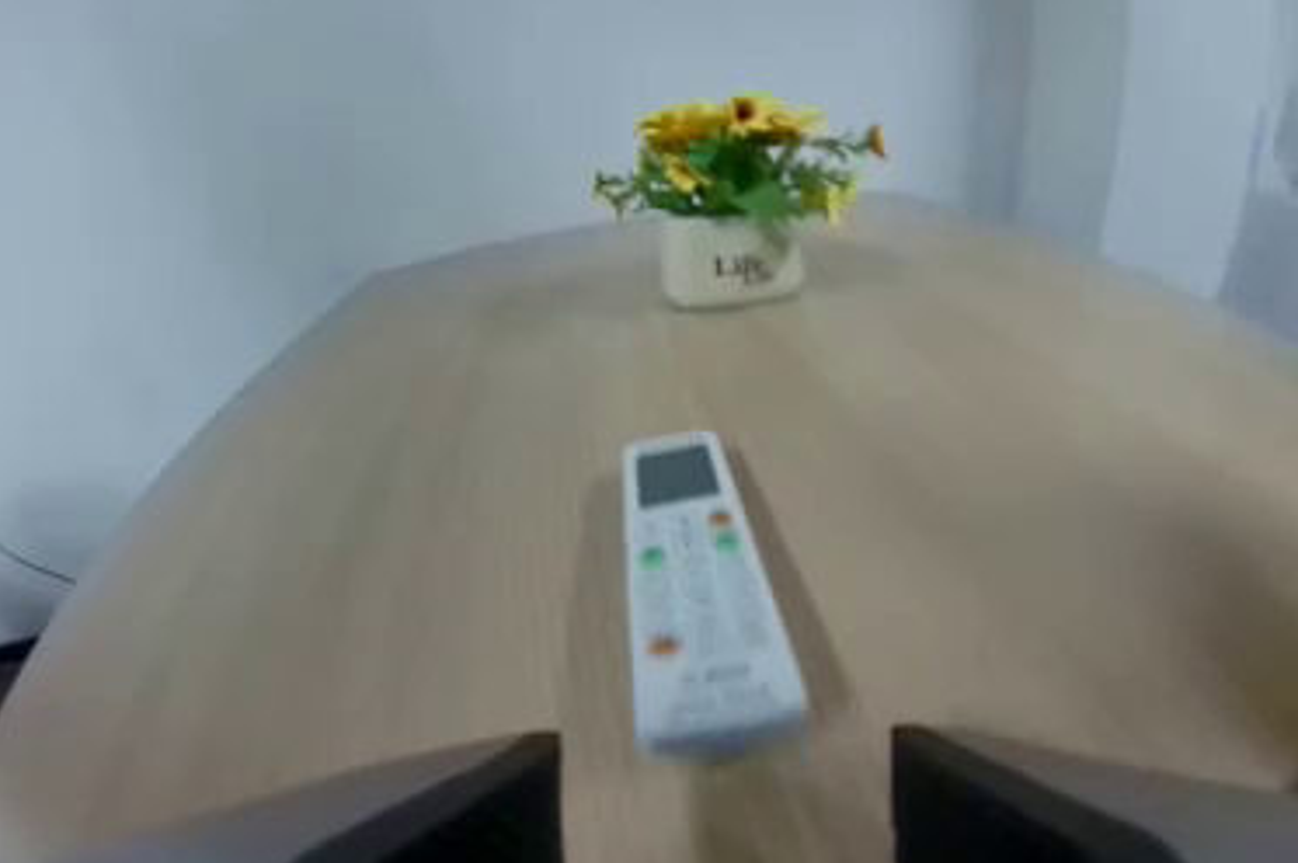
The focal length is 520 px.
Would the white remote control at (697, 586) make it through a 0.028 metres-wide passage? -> No.
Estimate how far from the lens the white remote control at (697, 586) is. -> 17.9 centimetres.
